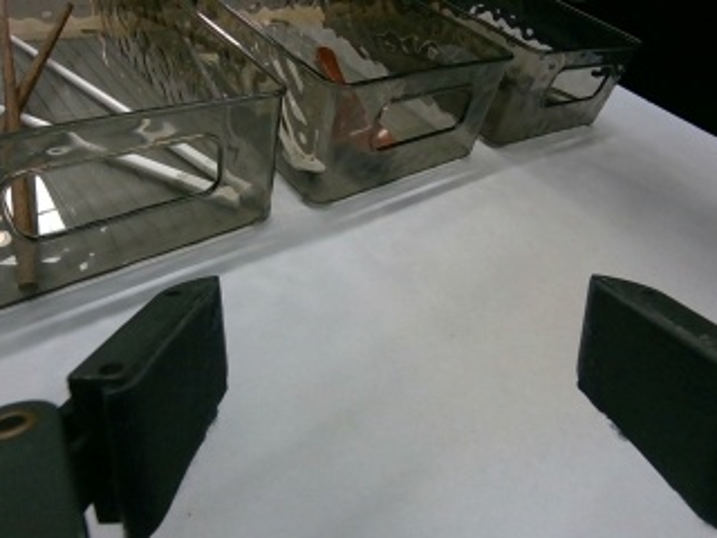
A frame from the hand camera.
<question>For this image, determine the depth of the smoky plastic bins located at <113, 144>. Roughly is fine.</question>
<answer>18 centimeters from the camera.</answer>
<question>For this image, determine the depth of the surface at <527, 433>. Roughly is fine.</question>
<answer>21 centimeters from the camera.</answer>
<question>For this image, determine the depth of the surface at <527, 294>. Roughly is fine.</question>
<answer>27 centimeters from the camera.</answer>
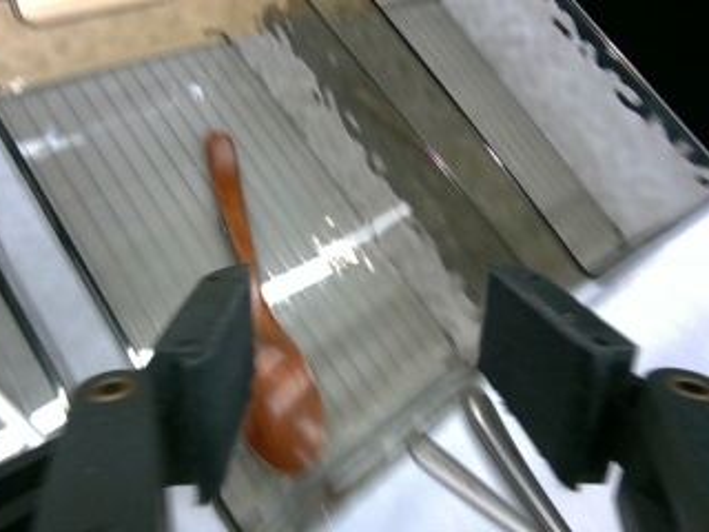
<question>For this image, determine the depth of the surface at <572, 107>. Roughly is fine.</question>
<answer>35 centimeters from the camera.</answer>
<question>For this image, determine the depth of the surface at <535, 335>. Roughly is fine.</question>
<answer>8 centimeters from the camera.</answer>
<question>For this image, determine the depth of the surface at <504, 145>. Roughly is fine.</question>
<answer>36 centimeters from the camera.</answer>
